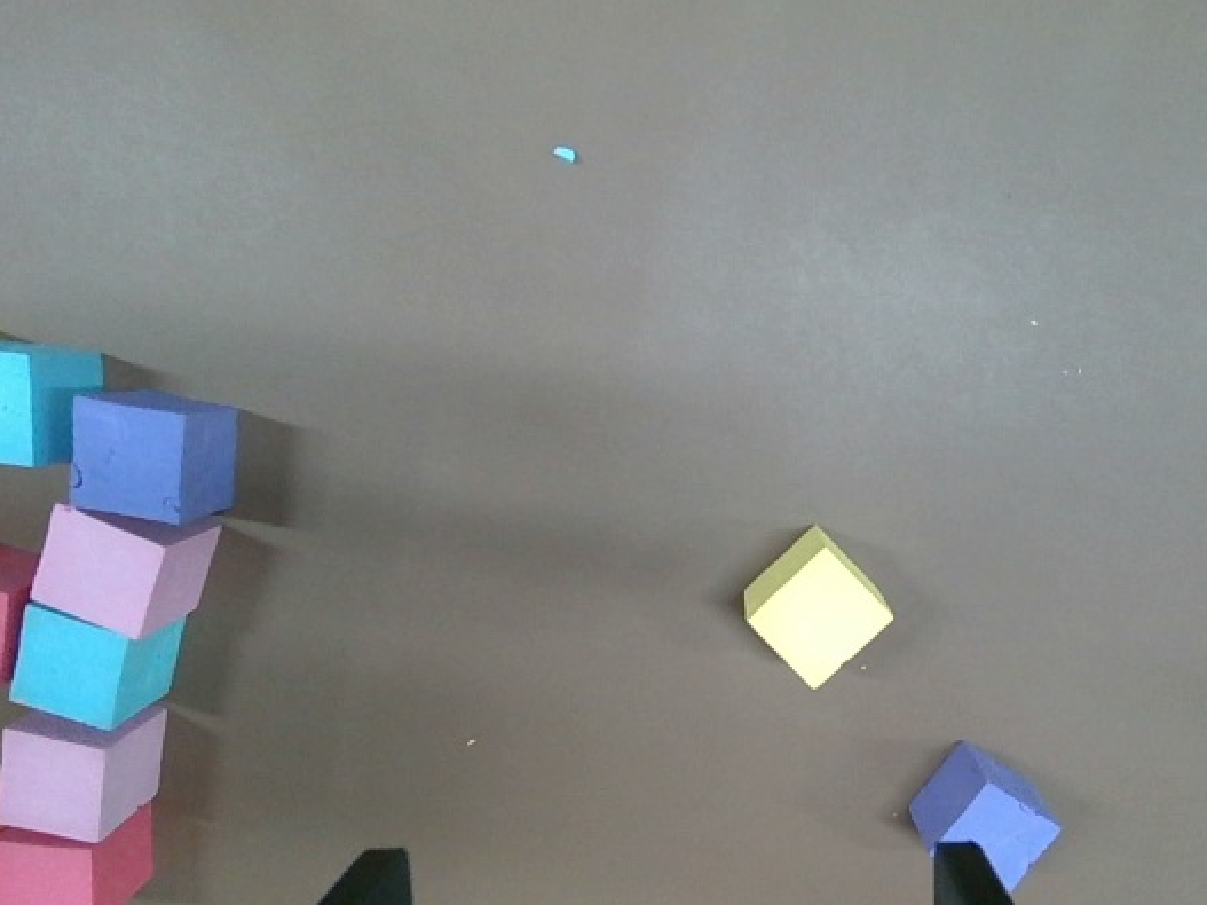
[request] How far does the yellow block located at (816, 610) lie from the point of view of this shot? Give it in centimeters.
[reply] 50.0 cm
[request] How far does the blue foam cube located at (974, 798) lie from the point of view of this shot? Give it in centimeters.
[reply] 52.9 cm
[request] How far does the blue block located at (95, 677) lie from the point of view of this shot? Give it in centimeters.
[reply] 50.3 cm
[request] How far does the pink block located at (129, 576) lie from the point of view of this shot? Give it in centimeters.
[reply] 49.0 cm
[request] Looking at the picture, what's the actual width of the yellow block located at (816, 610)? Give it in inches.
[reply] 2.6 in
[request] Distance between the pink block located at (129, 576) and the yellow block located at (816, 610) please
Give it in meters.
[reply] 0.384 m
